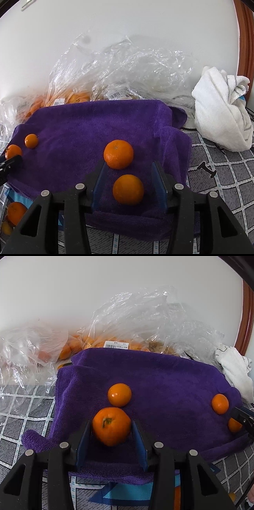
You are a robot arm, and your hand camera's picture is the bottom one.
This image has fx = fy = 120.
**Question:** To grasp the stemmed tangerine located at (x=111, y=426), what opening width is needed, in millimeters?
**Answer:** About 38 millimeters.

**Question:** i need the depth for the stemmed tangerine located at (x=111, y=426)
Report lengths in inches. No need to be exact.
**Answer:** About 4 inches.

